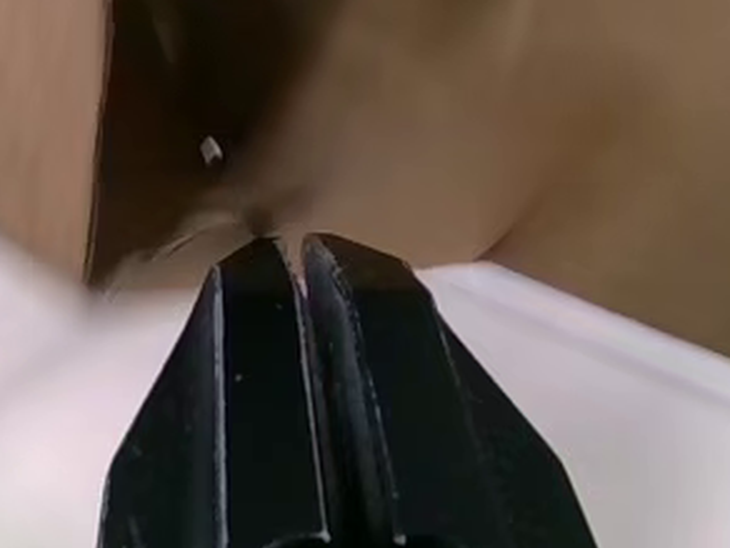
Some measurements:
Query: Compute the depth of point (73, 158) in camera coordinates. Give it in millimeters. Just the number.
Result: 100
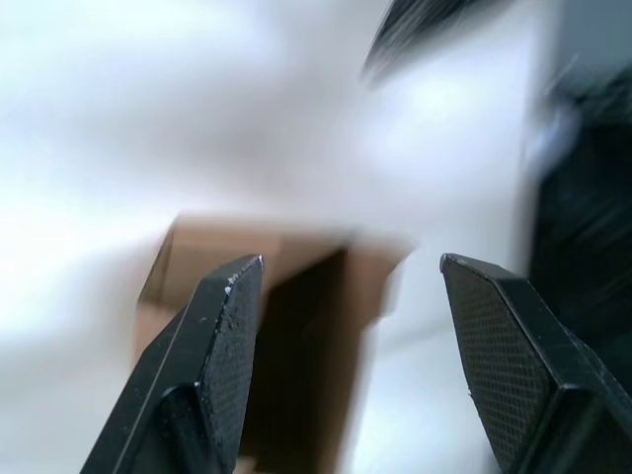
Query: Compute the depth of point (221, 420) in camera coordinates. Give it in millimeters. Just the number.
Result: 65
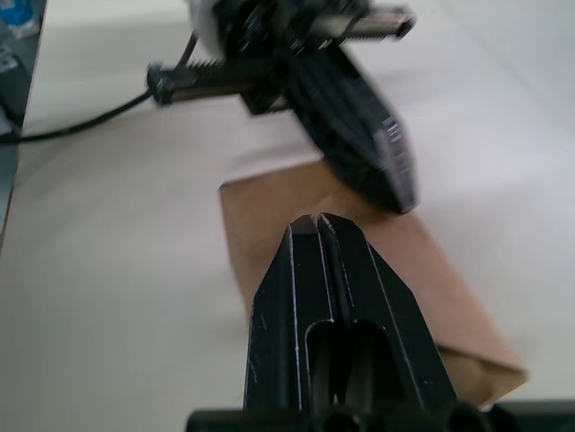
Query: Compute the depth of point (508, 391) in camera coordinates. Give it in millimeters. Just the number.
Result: 88
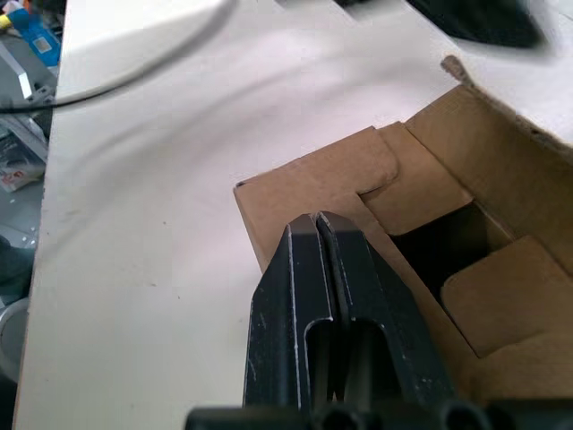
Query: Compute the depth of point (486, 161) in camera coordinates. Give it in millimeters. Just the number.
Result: 107
